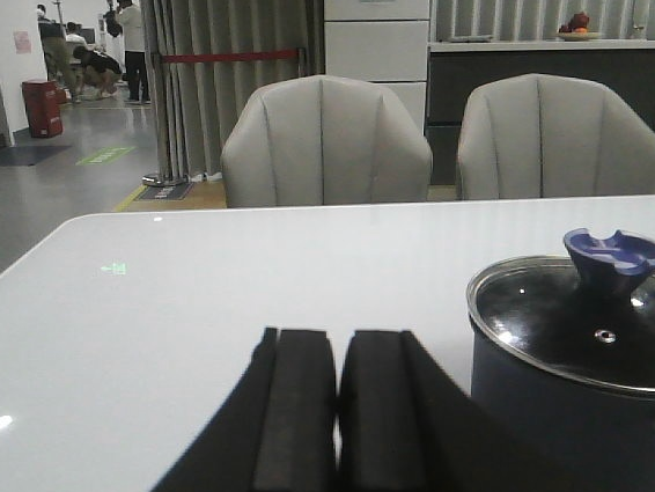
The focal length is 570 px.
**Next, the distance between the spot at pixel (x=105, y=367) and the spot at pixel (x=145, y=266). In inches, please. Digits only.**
8.9

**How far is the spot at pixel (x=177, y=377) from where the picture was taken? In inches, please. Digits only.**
18.5

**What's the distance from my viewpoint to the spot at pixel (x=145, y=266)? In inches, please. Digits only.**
27.4

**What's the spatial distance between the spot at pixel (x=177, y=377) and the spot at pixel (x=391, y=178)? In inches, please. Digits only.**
35.9

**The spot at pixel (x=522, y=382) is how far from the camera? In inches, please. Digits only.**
12.9

